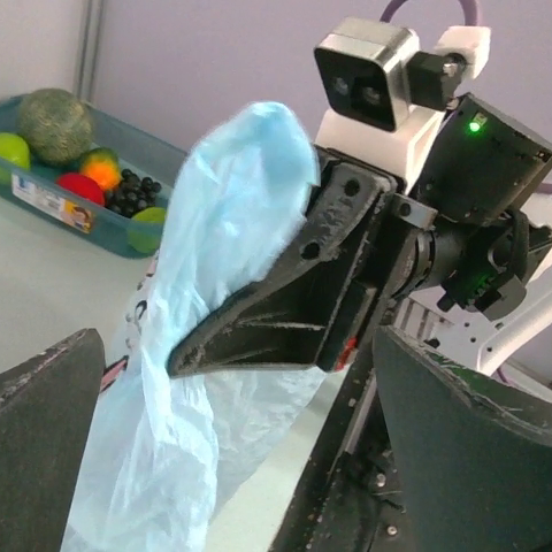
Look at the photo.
lateral move to align with the plastic bag at [185, 431]	0.023m to the left
the plastic bag at [185, 431] offset from the jaw tips along pointing direction	0.006m
